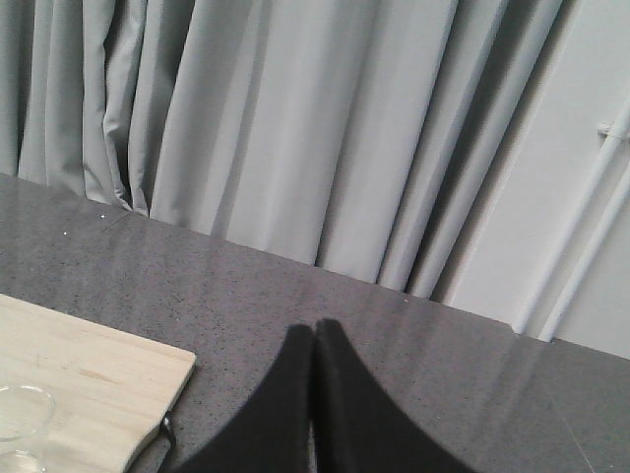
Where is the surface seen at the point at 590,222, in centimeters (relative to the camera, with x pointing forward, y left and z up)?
(75.1, -42.0, 0.6)

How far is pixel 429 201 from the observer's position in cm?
78.0

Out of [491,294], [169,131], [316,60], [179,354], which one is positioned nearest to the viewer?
[179,354]

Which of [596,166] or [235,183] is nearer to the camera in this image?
[596,166]

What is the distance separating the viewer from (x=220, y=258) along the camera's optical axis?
0.750 meters

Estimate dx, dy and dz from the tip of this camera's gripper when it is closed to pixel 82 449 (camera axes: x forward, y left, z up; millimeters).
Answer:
(250, 179, -137)

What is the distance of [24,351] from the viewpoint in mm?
441

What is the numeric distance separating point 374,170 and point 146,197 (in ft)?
1.254

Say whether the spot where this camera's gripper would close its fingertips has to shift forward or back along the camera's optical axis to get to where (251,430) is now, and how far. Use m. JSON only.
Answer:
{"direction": "back", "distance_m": 0.045}

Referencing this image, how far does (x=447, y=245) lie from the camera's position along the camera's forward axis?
0.804 m

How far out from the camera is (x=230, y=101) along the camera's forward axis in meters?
0.772

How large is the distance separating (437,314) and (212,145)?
18.16 inches

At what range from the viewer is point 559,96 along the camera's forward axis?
709 mm

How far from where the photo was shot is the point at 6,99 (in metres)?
0.773

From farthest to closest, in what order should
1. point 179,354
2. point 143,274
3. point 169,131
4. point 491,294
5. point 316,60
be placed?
1. point 491,294
2. point 169,131
3. point 316,60
4. point 143,274
5. point 179,354

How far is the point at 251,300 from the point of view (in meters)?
0.667

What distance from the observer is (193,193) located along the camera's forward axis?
0.818 m

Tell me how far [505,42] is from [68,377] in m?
0.695

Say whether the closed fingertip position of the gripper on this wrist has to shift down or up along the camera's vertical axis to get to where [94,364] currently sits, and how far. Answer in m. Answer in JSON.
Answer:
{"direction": "down", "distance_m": 0.096}

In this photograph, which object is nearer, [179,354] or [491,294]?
[179,354]

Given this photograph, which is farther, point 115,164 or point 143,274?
point 115,164

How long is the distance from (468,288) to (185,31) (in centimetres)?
61.0

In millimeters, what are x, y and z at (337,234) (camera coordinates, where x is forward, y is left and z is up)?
(820, -32, -14)

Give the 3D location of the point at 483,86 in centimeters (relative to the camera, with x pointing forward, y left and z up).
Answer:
(73.6, -25.1, 21.1)

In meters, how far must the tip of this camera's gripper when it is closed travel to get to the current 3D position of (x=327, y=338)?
0.015

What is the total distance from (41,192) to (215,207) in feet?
0.899

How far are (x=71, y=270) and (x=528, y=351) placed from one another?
66.8 cm
